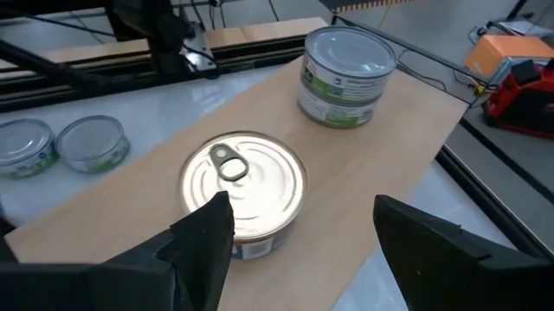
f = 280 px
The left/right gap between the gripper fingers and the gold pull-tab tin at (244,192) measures 3.5 cm to the left.
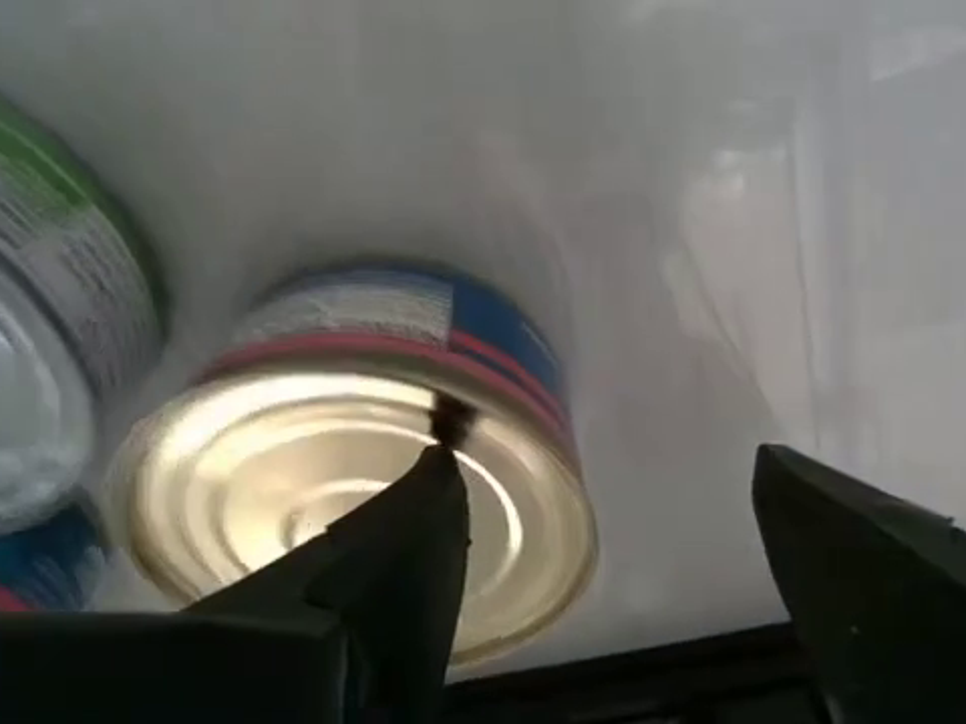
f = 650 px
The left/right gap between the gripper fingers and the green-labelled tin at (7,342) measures 10.7 cm to the left.
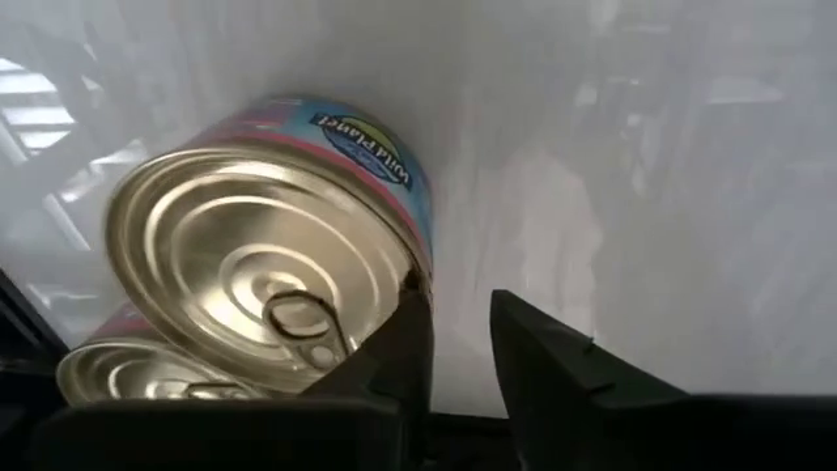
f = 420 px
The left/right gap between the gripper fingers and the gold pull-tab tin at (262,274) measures 5.3 cm to the left.
